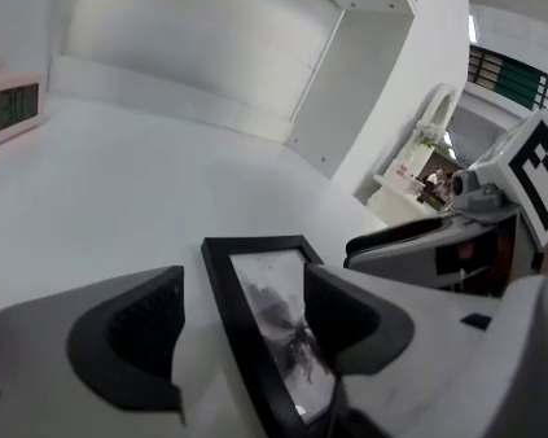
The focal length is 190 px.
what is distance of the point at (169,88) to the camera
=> It's 0.340 meters away.
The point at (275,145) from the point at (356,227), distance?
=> approx 0.358 meters
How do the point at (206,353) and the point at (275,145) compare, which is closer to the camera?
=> the point at (206,353)
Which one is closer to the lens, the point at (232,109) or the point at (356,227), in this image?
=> That would be the point at (356,227).
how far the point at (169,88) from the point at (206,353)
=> I'd say 0.487 meters.
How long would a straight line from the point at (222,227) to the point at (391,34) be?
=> Best guess: 0.620 meters.
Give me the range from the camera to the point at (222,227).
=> Around 0.188 meters.
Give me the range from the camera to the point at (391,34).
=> I'd estimate 0.339 meters.
